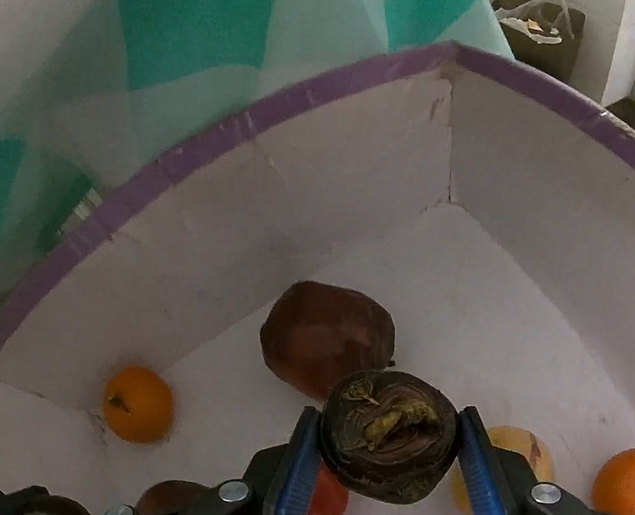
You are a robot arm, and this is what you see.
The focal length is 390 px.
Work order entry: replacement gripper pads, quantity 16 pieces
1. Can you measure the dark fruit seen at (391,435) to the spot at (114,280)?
14.9 cm
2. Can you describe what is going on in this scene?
A gripper is holding a dark, round item with a dried, leafy-looking top above a pale, shallow bin. Several round, fruit-like items, some orange and some dark reddish brown, lie in the bin. Fabric with a green and white pattern hangs behind the bin's edge.
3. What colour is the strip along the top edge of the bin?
The strip along the top edge is purple.
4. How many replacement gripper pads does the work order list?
The work order lists 16 pieces.
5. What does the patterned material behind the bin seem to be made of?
Fabric or cloth
